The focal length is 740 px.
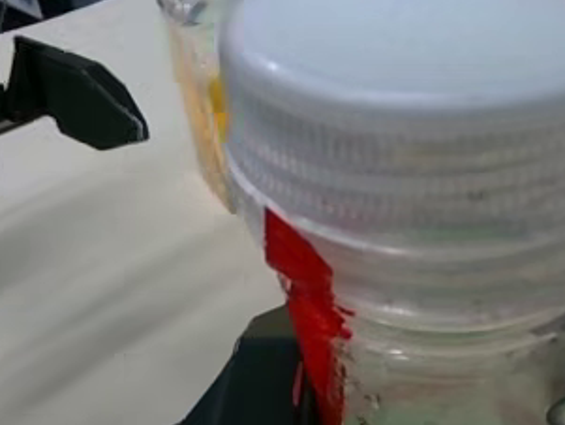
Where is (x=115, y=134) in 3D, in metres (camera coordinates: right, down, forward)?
(-0.058, -0.027, 0.269)

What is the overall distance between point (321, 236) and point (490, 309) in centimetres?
1.4

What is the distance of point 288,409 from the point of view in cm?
6.5

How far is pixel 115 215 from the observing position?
43.1cm

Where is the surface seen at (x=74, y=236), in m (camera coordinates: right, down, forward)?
(-0.114, 0.013, 0.420)

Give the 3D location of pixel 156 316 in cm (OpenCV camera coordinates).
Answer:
(-5.9, 4.9, 35.5)

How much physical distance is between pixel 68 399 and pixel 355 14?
0.949 feet

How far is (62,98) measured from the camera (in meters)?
0.27

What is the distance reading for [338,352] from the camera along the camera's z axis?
2.46 inches

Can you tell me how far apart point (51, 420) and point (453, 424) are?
278 mm

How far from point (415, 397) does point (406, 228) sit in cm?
1.7

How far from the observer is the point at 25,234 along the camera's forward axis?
427 millimetres

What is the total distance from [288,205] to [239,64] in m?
0.01

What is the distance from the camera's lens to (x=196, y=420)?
0.218 feet

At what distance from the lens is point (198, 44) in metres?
0.38

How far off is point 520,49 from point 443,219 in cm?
1.5

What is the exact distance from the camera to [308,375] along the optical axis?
6.9 cm

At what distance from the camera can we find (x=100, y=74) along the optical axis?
25.7 centimetres
